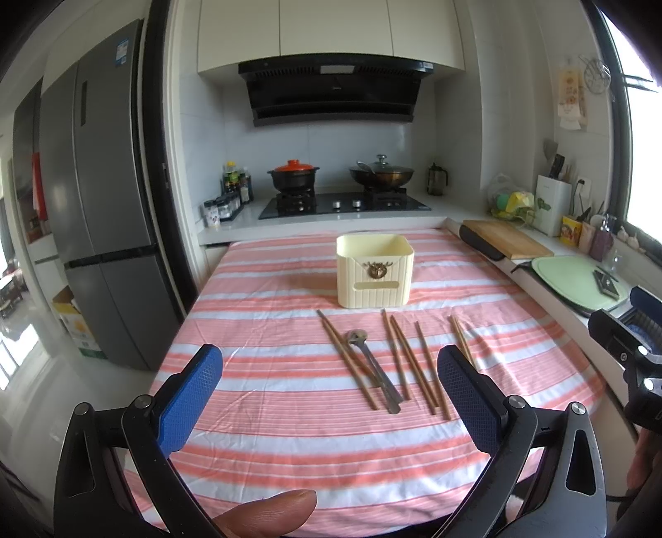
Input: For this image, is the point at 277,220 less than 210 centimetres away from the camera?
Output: yes
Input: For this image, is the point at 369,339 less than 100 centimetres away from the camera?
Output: yes
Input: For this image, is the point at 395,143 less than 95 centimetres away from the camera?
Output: no
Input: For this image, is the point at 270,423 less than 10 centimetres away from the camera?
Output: no
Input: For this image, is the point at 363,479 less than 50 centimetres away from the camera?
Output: yes
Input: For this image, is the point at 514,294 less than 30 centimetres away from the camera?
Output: no
